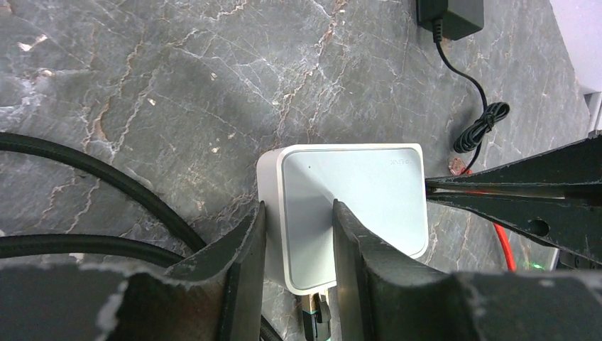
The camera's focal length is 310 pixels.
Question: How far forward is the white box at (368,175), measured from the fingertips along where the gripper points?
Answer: 2.1 cm

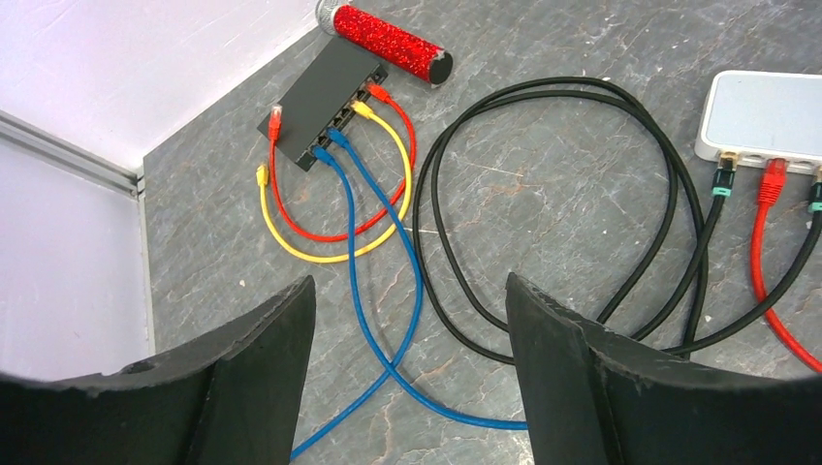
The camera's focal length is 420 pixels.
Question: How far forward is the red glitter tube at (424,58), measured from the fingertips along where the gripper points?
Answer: 35.6 cm

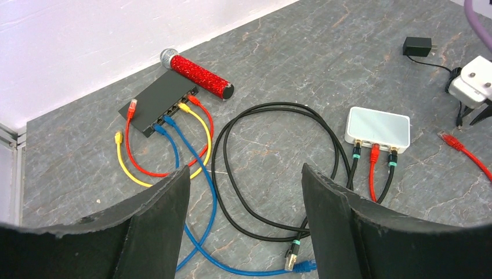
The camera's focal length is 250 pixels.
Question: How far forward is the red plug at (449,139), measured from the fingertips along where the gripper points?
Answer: 19.2 cm

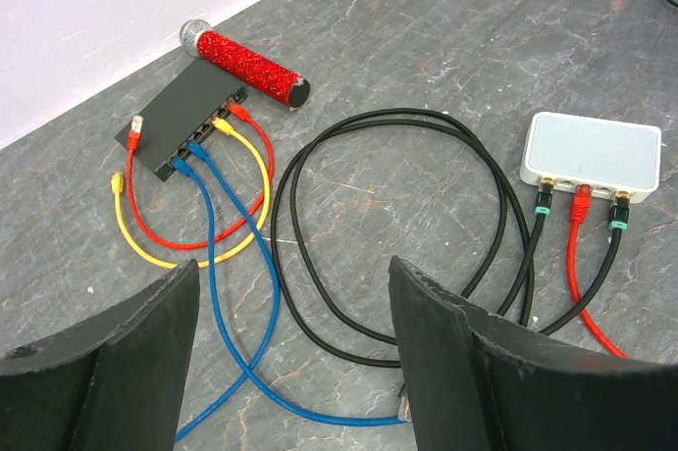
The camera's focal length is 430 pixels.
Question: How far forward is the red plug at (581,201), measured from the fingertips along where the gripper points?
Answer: 16.3 cm

